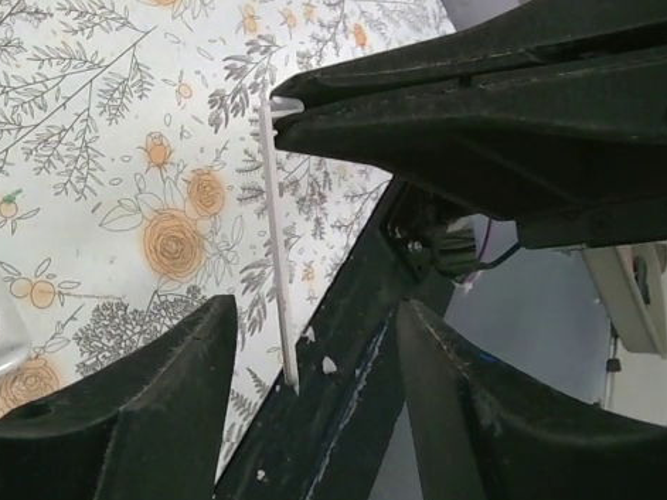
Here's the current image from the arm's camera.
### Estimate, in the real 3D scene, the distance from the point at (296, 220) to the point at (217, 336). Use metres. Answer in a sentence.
In the real scene, the point at (296, 220) and the point at (217, 336) are separated by 0.28 meters, point to point.

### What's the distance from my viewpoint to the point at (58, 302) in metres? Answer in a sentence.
Seen from the camera, the point at (58, 302) lies at a depth of 0.26 meters.

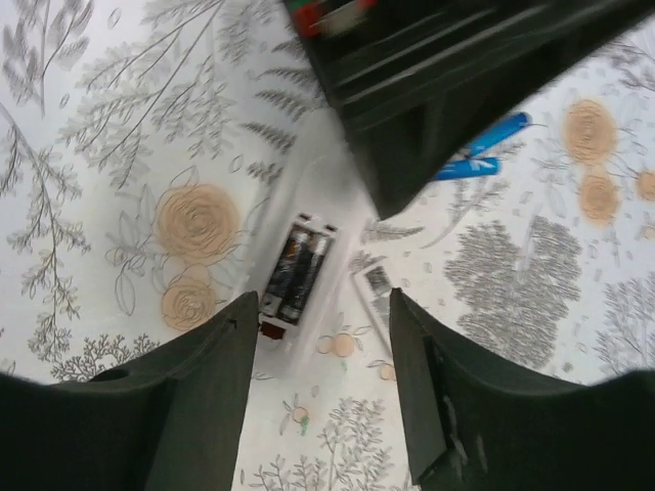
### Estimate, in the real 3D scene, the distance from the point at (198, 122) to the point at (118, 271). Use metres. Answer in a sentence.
In the real scene, the point at (198, 122) and the point at (118, 271) are separated by 0.08 meters, point to point.

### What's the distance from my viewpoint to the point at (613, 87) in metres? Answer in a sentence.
Seen from the camera, the point at (613, 87) lies at a depth of 0.25 meters.

